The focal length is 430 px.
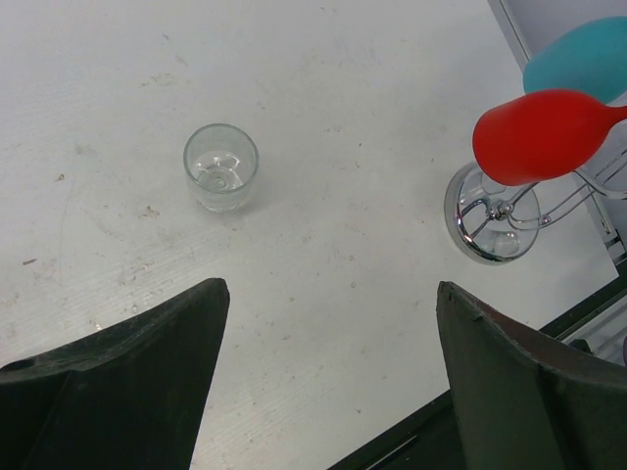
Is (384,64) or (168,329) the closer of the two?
(168,329)

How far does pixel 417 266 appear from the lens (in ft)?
1.80

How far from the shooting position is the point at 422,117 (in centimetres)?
58.8

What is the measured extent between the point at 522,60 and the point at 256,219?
51.9 centimetres

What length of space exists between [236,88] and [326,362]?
1.155ft

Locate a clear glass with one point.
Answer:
[218, 166]

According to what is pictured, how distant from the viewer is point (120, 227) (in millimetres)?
477

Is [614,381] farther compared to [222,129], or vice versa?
[222,129]

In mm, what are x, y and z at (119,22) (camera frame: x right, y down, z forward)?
(-227, -250, 515)

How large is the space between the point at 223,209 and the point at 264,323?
0.14m

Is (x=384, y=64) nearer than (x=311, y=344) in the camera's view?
No

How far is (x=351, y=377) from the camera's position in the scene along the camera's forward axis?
1.656 feet

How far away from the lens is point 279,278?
506 millimetres

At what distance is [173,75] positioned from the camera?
1.701 ft

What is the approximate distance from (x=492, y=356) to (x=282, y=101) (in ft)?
1.65

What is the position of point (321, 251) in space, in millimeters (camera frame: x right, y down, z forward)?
(11, 20, 523)

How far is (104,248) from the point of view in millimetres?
470

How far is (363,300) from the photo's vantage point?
1.722ft
